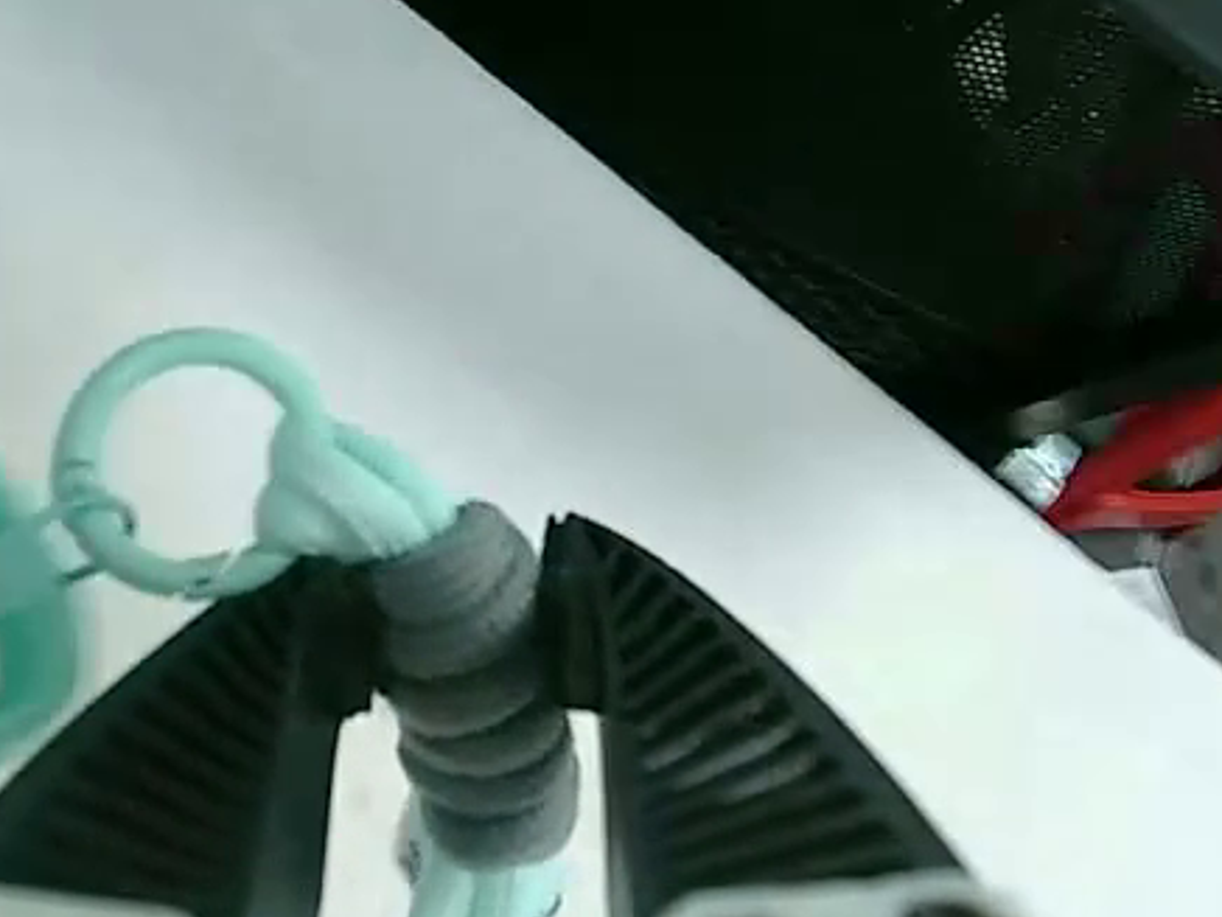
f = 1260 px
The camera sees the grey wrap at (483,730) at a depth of 12.5 cm.
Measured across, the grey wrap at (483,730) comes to 1.5 cm.
